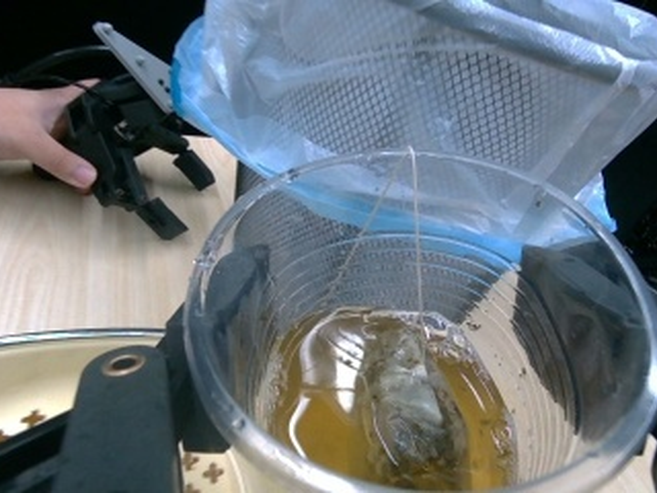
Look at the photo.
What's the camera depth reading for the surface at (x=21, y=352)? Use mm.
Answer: I'd say 173 millimetres.
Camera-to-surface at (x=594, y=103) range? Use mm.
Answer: Roughly 159 millimetres from the viewpoint.
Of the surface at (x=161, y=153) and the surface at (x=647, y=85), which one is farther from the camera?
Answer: The surface at (x=161, y=153) is the farther one.
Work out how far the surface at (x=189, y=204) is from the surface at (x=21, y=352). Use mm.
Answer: Around 282 millimetres, point to point.
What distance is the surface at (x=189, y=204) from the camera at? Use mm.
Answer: It's about 443 millimetres away.
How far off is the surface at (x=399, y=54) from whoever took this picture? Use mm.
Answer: I'd say 161 millimetres.
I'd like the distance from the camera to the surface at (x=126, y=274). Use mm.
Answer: The depth is 361 millimetres.
